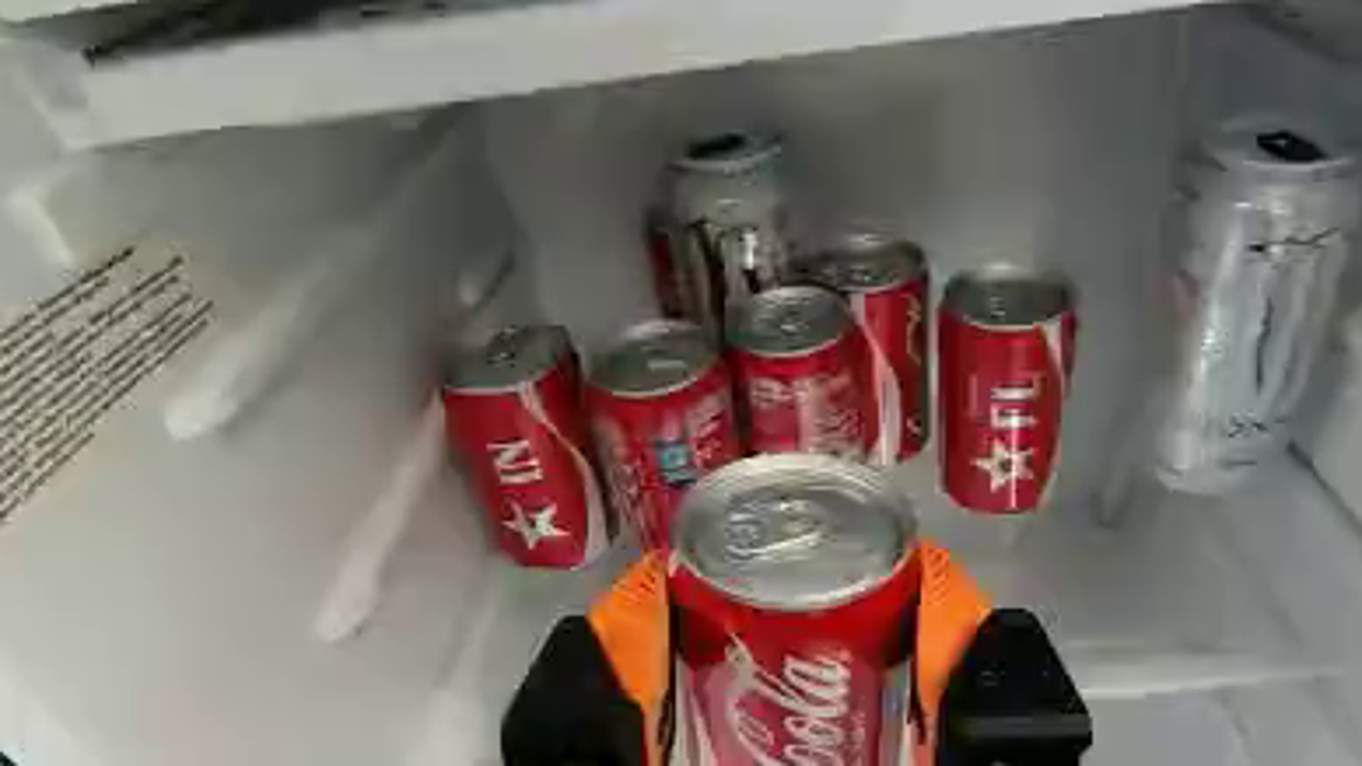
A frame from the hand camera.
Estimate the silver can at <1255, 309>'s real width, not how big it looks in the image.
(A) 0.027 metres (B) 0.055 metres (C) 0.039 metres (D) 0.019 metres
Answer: B
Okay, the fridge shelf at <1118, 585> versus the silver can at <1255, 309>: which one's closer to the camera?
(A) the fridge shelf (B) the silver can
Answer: B
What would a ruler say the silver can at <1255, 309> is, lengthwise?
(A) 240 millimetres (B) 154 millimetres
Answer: B
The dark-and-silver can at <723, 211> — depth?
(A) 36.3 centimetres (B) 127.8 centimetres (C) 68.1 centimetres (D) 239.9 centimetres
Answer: A
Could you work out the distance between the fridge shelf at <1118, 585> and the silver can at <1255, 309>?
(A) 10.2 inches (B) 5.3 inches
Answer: A
